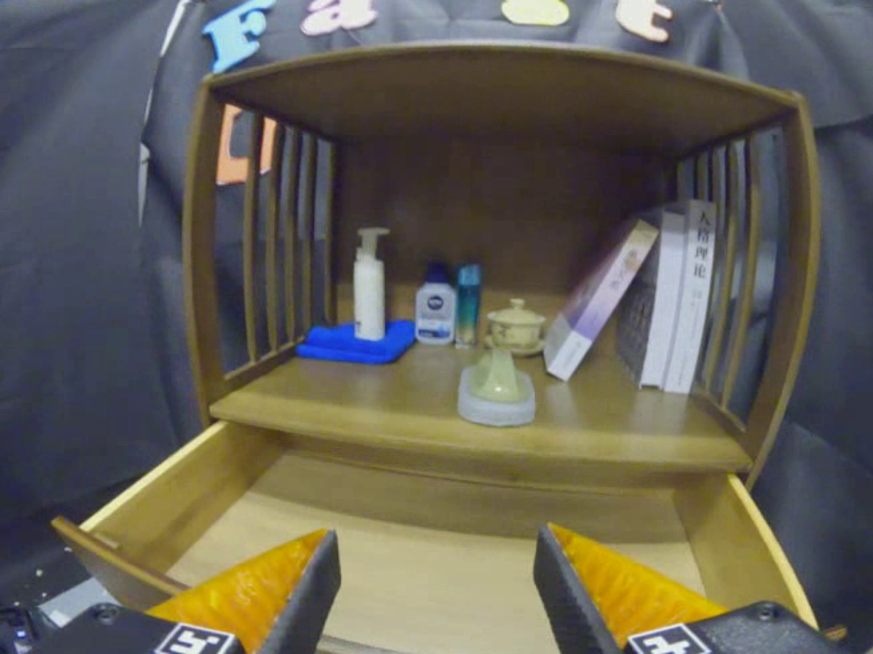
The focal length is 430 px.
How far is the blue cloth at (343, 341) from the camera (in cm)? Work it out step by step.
Real size ≈ 15.3 cm
Edges: (305, 341), (413, 341)
Size in the image = 413 - 305 = 108 px
Depth = focal length × real size / size in the image = 430 × 15.3 / 108 = 60.9 cm
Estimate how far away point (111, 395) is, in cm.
94.2
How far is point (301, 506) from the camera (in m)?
0.417
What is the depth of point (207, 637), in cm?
6.3
